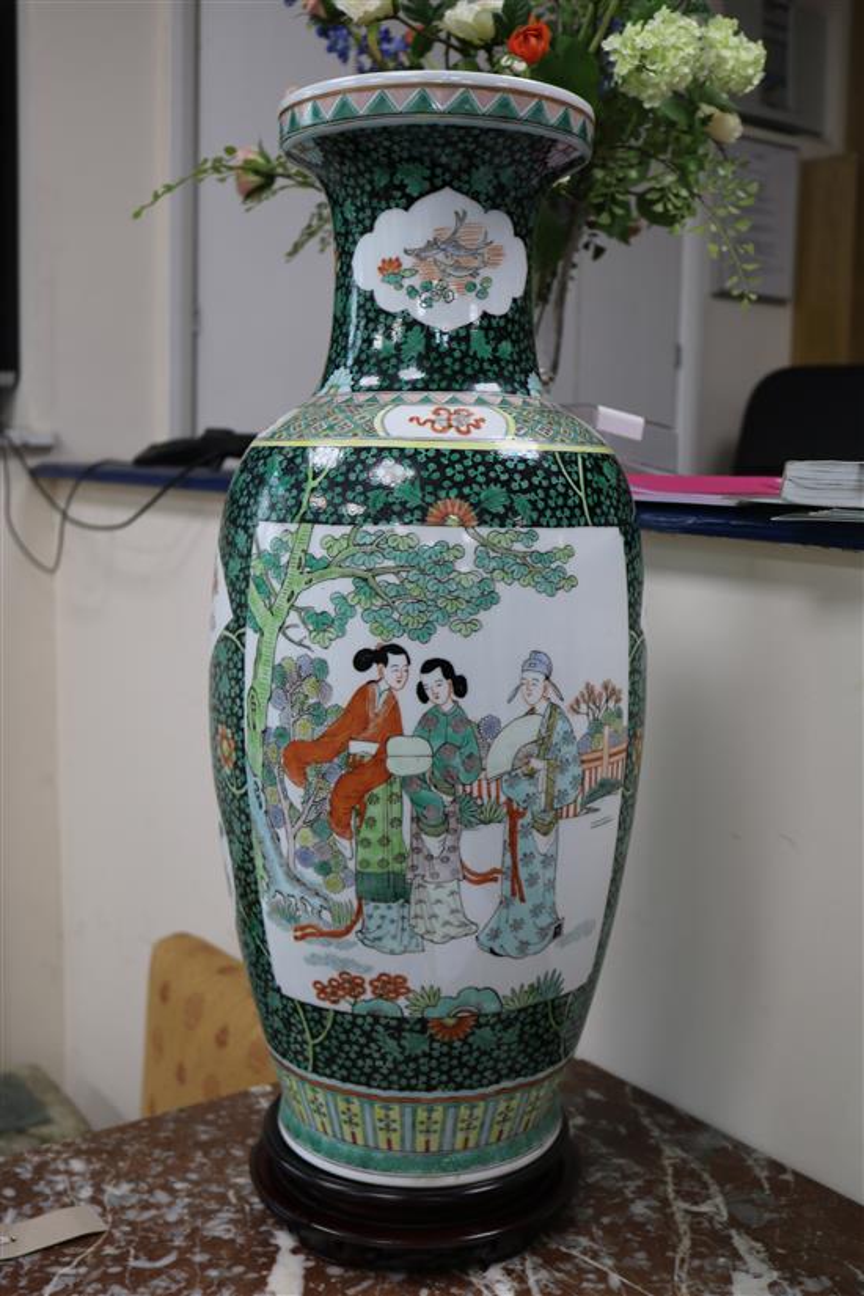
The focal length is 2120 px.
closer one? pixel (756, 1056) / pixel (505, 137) Pixel (505, 137)
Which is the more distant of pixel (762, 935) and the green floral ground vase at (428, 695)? Pixel (762, 935)
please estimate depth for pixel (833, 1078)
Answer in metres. 1.33m
